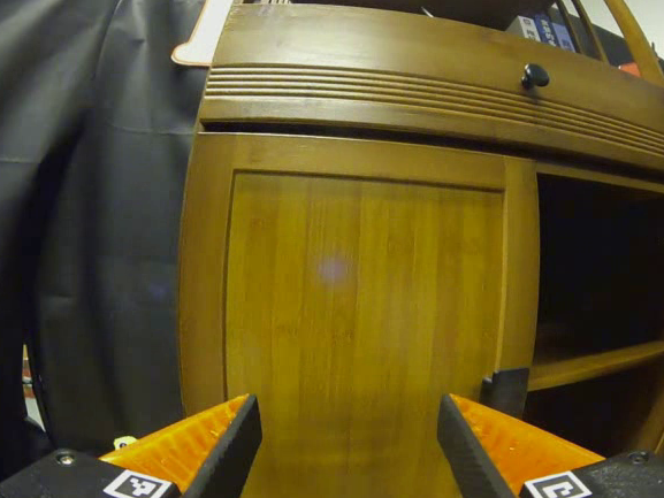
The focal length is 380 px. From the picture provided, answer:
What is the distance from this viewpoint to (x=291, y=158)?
235 millimetres

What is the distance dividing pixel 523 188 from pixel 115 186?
0.605 meters

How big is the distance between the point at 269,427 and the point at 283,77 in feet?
0.935

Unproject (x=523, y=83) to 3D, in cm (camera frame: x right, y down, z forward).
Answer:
(16.2, -16.0, 25.4)

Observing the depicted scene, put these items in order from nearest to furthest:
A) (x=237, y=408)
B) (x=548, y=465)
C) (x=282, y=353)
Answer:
(x=548, y=465), (x=237, y=408), (x=282, y=353)

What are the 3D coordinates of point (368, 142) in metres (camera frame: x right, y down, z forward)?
(0.025, -0.083, 0.241)

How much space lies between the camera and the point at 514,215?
25.0 cm

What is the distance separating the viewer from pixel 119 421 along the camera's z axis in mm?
523

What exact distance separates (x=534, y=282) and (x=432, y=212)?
4.06 inches

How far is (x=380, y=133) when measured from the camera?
0.246 m

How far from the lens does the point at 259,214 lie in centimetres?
23.4

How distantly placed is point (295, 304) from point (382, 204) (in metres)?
0.095

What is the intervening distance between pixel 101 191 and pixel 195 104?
0.243m

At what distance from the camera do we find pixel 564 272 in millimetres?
534

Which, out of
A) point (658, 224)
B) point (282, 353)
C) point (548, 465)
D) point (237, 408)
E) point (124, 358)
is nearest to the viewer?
point (548, 465)

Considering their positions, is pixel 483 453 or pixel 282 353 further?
pixel 282 353

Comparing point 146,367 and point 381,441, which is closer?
point 381,441

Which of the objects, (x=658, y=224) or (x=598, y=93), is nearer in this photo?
(x=598, y=93)

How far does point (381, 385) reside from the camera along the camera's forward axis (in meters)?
0.239

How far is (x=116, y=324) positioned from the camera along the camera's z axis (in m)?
0.541

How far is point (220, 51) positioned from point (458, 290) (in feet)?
0.902

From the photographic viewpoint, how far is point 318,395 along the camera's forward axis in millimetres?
235

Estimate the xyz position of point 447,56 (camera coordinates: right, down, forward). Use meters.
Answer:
(0.093, -0.179, 0.253)
